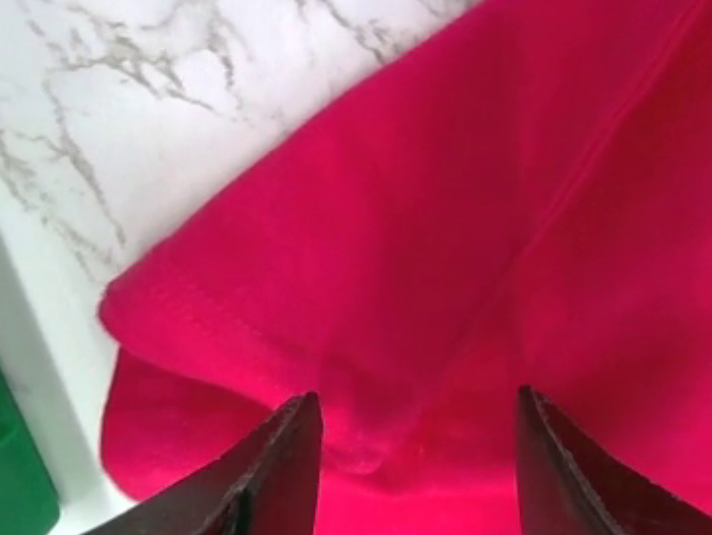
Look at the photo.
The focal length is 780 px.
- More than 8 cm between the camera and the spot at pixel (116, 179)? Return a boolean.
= True
